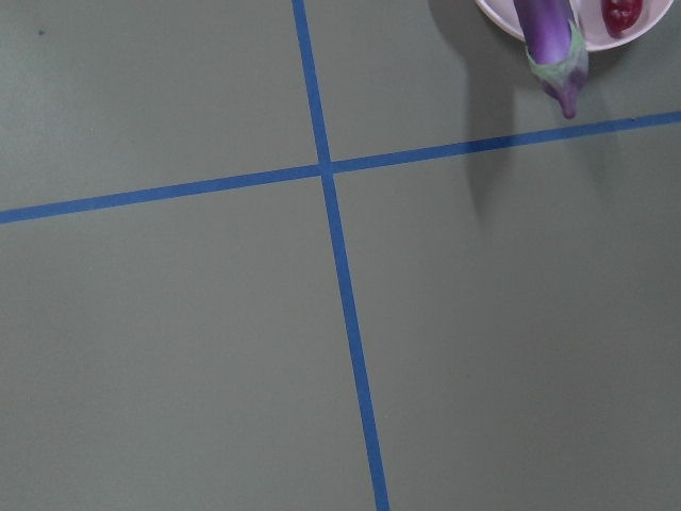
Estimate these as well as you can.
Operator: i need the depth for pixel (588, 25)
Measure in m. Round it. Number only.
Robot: 0.43
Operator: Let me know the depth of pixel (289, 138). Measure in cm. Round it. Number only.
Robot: 41
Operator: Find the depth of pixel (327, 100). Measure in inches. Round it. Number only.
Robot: 17
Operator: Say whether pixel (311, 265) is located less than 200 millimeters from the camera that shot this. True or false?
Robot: false
